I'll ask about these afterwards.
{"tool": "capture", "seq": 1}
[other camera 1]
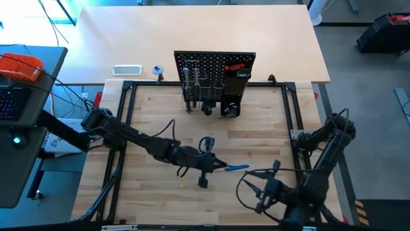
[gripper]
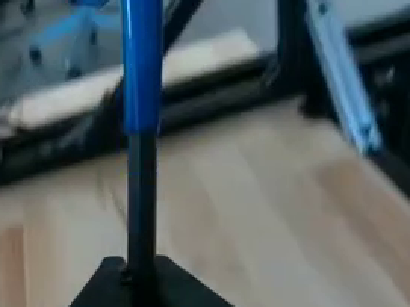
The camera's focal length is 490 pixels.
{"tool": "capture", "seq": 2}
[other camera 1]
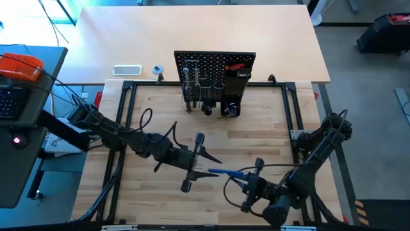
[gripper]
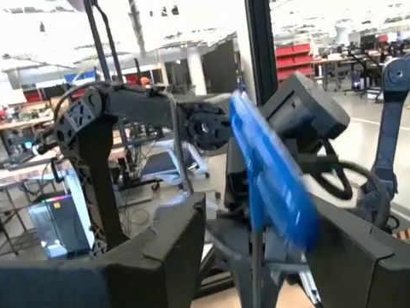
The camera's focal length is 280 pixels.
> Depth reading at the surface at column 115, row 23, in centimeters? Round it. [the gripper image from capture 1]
270 cm.
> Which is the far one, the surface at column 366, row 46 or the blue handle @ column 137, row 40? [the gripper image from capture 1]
The more distant is the surface at column 366, row 46.
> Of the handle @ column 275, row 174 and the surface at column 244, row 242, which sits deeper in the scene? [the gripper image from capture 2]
It would be the surface at column 244, row 242.
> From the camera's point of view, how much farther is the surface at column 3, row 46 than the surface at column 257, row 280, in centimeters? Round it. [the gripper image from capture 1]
I'd say 235 cm.
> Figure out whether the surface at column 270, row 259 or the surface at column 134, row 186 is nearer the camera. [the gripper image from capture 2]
The surface at column 270, row 259 is closer.
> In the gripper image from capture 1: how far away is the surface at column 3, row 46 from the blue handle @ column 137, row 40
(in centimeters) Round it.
About 294 cm, straight-line.
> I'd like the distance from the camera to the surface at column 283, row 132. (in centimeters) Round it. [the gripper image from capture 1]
Roughly 52 cm.
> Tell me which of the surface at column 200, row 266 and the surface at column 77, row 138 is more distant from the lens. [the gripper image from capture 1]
My answer is the surface at column 77, row 138.
